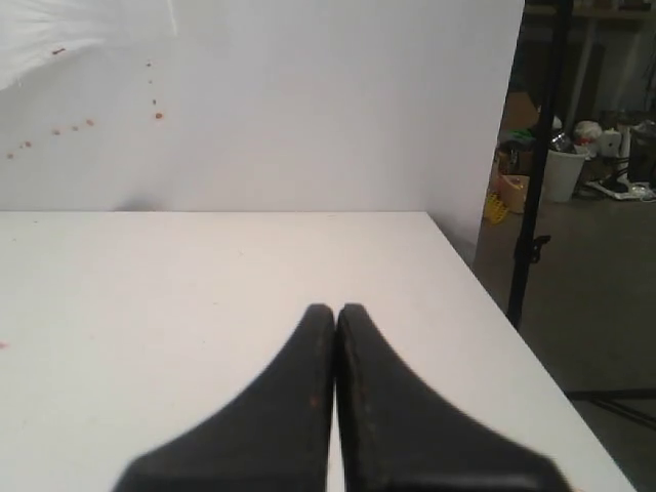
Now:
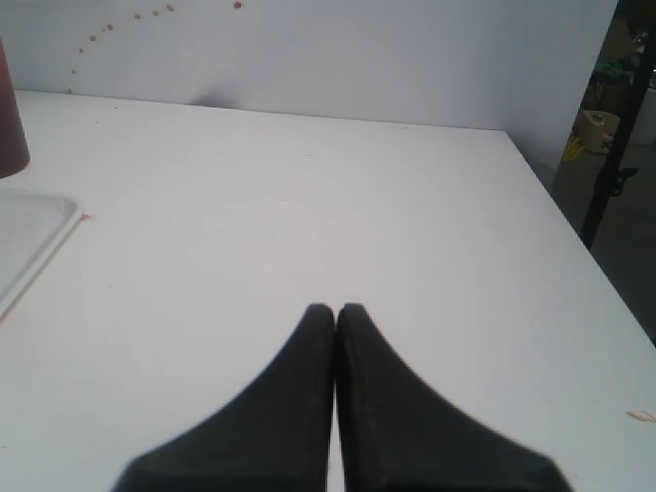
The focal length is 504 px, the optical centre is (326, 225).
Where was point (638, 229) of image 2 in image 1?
[567, 282]
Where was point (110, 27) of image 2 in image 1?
[28, 144]
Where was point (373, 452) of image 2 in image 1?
on the gripper
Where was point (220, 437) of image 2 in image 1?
on the gripper
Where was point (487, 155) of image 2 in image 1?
[410, 237]
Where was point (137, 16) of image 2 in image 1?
[57, 132]
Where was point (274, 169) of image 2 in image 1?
[202, 272]
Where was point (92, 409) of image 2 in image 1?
out of view
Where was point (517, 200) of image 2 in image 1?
[441, 280]
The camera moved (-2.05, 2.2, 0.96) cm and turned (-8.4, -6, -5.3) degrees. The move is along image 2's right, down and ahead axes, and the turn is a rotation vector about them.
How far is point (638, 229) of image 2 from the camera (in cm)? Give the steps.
Same point in image 1: (567, 282)
Lens distortion: small
Corrected for the turn = (567, 282) rotated by (8.4, 6, 5.3) degrees = (630, 235)
Disparity in x = 630 - 638 = -8 px, too small to triangulate
Estimated depth ≈ 203.7 cm
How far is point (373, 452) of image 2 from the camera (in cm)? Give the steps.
Same point in image 1: it moves with the camera, so can't triangulate
Estimated depth ≈ 5.8 cm
